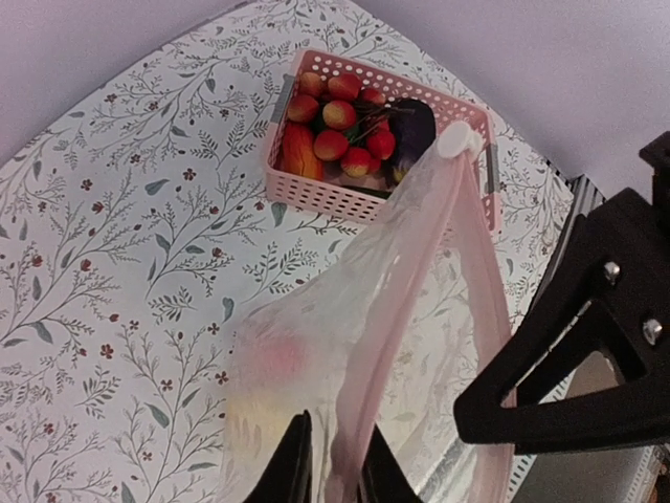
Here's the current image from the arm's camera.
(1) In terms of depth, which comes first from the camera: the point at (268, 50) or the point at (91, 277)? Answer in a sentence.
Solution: Between the point at (268, 50) and the point at (91, 277), the one that comes first in depth is the point at (91, 277).
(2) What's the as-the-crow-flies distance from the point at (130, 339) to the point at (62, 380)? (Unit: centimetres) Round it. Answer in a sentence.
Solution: The vector from the point at (130, 339) to the point at (62, 380) has a length of 10 centimetres.
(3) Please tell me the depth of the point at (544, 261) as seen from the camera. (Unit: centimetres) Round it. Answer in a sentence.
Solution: The distance from the camera to the point at (544, 261) is 52 centimetres.
